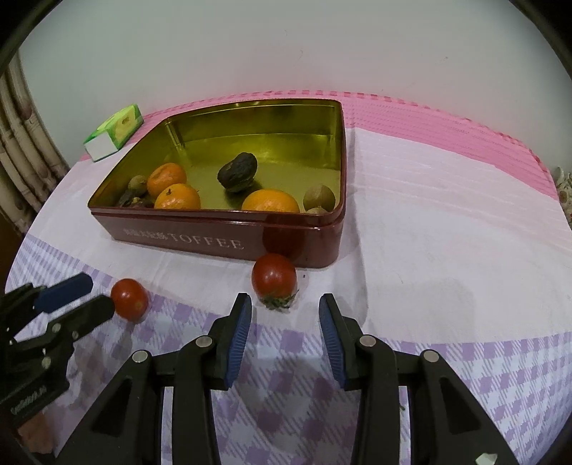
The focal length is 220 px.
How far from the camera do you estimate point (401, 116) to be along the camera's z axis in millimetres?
266

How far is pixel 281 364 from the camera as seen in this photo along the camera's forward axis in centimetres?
11.4

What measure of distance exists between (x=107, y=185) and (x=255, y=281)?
0.196m

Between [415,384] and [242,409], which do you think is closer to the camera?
[415,384]

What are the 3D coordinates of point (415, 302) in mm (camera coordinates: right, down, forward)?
(86, 39, 124)

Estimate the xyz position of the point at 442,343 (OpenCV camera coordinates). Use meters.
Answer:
(0.102, 0.065, 0.106)

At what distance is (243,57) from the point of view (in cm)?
30.3

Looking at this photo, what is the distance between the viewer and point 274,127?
0.788 feet

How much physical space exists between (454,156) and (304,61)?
295mm

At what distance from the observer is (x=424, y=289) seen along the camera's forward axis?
0.128m

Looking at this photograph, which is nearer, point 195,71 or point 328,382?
point 328,382

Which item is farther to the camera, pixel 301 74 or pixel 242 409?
pixel 301 74

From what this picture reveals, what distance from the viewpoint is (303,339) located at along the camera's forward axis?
0.122 metres

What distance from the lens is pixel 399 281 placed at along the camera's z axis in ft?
0.438

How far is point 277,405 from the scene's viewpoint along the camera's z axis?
10.1cm

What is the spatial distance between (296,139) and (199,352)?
0.237 m

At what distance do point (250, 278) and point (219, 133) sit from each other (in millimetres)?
211

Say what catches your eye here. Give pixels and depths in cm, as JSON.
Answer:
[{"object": "dark wrinkled fruit", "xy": [238, 171], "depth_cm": 17.5}, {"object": "dark red toffee tin", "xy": [215, 241], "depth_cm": 14.2}, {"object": "stemmed tomato", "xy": [274, 277], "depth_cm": 12.2}]
